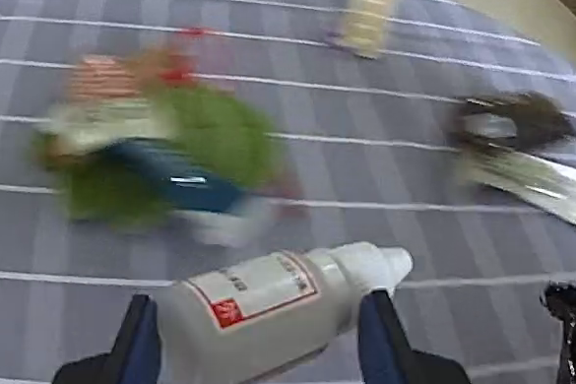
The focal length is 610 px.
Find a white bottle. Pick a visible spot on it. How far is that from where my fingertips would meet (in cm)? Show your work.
Where the fingertips would meet: at (256, 316), depth: about 13.1 cm
White bottle: at (252, 313), depth: about 12.1 cm
Forward = object depth - fingertip depth = 12.1 - 13.1 = -1.0 cm
Right of the fingertips: about -0.1 cm
Down from the fingertips: about -0.3 cm
Distance = sqrt(forward^2 + right^2 + down^2) = sqrt((-1.0)^2 + (-0.1)^2 + (-0.3)^2) = 1.0 cm
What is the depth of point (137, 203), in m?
0.197
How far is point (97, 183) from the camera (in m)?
0.199
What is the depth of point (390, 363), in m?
0.097
